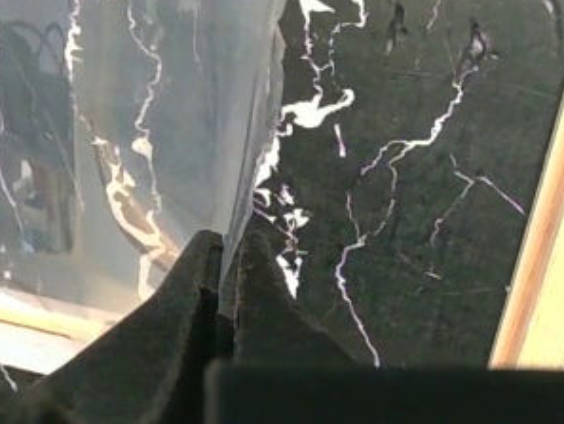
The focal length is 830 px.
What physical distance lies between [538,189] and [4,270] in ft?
0.65

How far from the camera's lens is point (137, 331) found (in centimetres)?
9.7

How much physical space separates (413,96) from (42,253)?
15.3cm

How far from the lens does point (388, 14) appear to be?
0.21m

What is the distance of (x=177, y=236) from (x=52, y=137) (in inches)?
2.09

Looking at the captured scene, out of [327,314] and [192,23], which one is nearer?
[192,23]

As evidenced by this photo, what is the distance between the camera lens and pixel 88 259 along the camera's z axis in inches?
11.78

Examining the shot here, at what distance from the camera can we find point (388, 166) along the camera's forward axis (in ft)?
0.80

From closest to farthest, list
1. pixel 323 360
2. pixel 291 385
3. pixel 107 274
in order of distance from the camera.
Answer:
pixel 291 385 → pixel 323 360 → pixel 107 274

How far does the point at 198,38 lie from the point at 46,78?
5.5 centimetres

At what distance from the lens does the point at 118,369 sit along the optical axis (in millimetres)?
83

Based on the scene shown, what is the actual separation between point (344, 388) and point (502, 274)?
0.764 ft

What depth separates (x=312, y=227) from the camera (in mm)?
264

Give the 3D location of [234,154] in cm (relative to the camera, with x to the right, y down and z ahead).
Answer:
(-1.5, -1.8, 25.6)

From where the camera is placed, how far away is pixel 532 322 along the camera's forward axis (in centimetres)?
24.0

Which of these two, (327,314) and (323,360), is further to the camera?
(327,314)

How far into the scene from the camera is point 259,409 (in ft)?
0.11

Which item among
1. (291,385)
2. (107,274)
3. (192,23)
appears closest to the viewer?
(291,385)

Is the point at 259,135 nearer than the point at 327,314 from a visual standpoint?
Yes

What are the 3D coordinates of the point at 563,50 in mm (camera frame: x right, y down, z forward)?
(72, -41, 208)

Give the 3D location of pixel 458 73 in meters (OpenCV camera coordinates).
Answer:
(0.047, -0.037, 0.219)

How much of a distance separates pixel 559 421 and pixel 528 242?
0.705ft

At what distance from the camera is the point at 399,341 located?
0.938 ft
